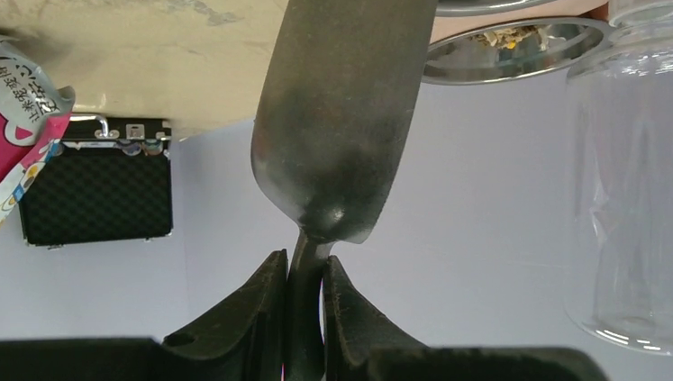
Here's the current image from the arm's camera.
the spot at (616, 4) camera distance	210 mm
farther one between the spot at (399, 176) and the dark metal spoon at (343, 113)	the spot at (399, 176)
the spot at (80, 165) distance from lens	817 mm
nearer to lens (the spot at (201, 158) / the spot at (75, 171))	the spot at (75, 171)
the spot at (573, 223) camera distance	393 mm
